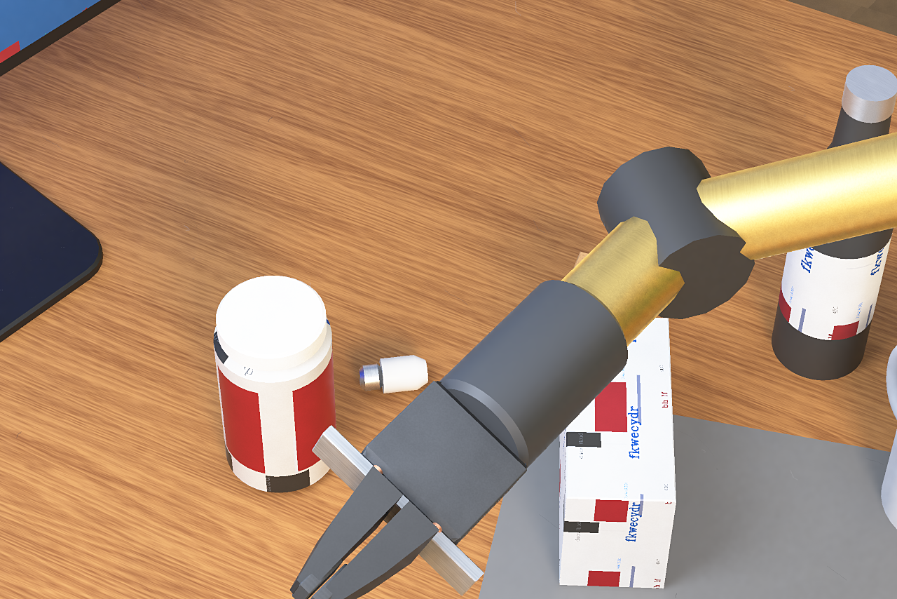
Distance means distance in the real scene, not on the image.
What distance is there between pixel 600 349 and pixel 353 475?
0.123 metres

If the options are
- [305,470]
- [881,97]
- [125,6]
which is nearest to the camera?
[881,97]

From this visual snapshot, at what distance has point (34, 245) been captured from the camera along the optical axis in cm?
146.9

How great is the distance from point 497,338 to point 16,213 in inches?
24.69

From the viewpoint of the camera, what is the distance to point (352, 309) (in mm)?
1447

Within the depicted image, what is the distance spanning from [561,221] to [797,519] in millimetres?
281

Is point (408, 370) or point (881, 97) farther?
point (408, 370)

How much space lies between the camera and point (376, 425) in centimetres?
138.4

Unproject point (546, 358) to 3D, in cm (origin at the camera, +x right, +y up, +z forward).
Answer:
(4.2, -2.5, 94.0)

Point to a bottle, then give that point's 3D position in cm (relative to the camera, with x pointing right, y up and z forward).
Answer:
[838, 271], at (23.5, 1.7, 133.2)

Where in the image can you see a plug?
(394,374)

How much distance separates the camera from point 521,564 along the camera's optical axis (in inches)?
51.77

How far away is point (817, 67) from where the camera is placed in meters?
1.604

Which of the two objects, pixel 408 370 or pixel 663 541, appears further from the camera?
pixel 408 370

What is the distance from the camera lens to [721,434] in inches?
54.36

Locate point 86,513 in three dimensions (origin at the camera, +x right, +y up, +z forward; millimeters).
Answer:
(-219, -130, 1337)

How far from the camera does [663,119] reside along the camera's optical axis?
1.567 metres

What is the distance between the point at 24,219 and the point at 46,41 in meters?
0.129

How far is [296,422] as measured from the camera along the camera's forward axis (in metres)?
1.294
